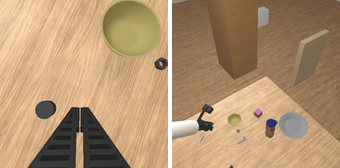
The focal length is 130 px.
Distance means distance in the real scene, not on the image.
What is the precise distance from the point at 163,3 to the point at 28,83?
251 millimetres

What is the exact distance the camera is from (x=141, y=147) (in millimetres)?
193

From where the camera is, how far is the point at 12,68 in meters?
0.193

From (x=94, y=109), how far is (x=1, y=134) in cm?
12.9

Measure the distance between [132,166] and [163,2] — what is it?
0.262 meters

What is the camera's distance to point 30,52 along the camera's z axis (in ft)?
0.647

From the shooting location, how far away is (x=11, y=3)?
0.203 metres

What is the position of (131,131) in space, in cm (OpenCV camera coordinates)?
(6.9, 6.9, 19.5)

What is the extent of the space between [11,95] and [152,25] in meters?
0.224

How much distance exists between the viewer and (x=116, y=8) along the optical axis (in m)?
0.192

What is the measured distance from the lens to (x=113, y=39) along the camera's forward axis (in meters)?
0.204

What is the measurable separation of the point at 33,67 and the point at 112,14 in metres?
0.139

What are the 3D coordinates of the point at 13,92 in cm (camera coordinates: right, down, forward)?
(-9.7, 1.2, 18.9)

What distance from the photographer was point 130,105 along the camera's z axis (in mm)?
199

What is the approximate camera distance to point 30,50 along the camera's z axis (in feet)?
0.648

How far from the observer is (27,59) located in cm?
19.6

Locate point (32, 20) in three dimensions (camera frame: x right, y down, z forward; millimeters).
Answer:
(-77, -95, 203)
